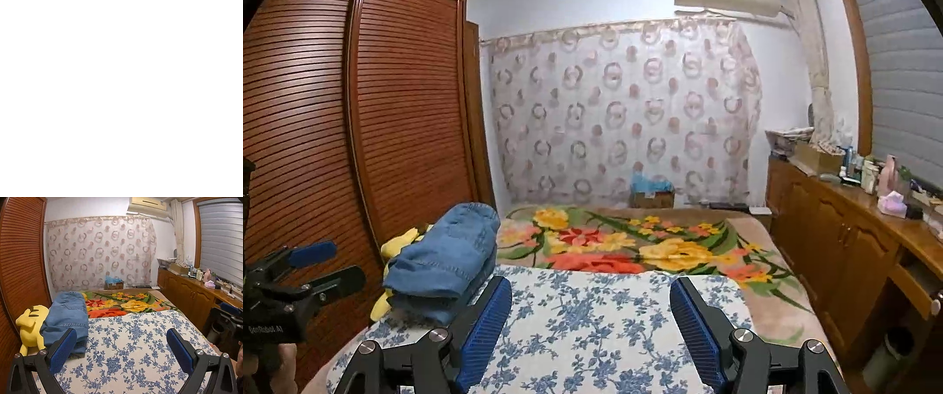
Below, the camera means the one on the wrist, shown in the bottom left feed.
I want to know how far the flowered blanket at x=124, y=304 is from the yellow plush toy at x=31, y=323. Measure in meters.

0.920 m

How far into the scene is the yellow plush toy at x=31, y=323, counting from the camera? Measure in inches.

18.1 in

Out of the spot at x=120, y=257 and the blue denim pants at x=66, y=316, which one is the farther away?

The spot at x=120, y=257

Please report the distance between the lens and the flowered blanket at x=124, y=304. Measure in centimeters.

118.7 cm

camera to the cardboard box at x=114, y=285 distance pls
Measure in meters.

1.977 m

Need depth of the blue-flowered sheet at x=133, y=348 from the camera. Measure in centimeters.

35.2 cm

